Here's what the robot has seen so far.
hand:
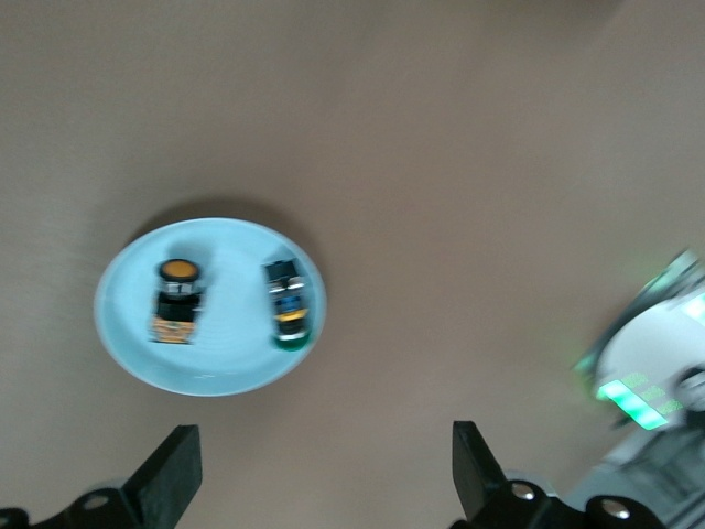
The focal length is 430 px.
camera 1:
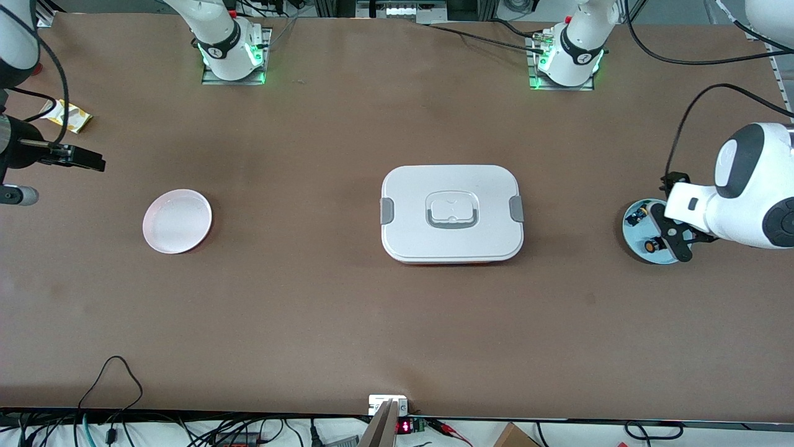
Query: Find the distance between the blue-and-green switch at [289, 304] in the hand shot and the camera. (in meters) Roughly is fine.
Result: 0.36 m
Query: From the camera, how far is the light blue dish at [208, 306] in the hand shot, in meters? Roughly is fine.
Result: 0.38 m
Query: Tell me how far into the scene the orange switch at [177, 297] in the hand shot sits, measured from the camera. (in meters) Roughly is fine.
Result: 0.34 m
